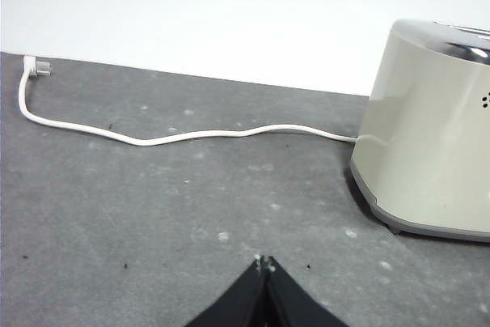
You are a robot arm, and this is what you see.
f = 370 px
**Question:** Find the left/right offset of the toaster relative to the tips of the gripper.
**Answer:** Right 144 millimeters

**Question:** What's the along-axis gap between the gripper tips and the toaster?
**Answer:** 190 millimeters

